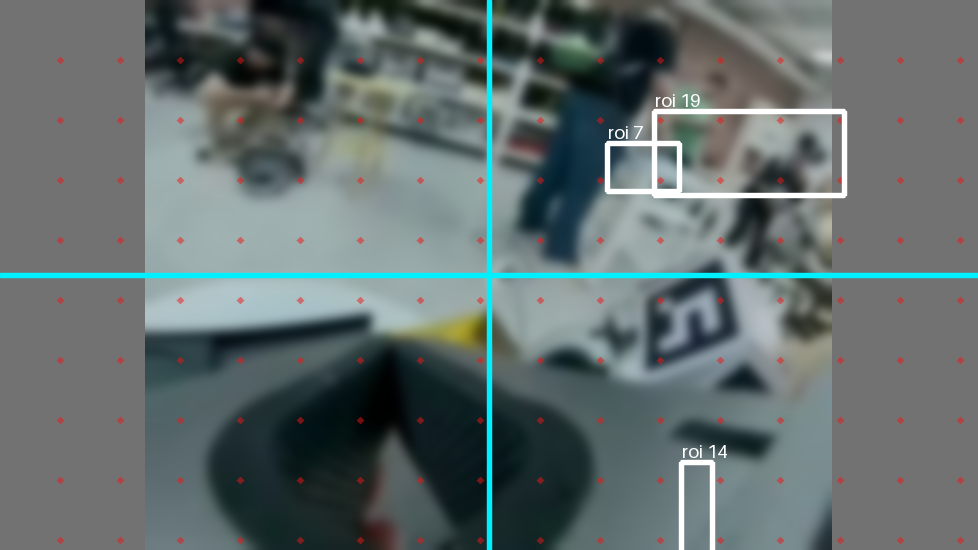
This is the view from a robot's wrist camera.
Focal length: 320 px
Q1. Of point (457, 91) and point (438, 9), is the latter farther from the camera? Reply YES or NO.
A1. NO

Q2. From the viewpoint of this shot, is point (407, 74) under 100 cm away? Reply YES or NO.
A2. NO

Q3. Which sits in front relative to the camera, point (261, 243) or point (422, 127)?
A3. point (261, 243)

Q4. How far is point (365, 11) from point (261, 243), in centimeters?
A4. roughly 258 cm

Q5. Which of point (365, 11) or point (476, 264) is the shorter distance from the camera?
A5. point (476, 264)

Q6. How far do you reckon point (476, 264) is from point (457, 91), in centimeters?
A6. roughly 214 cm

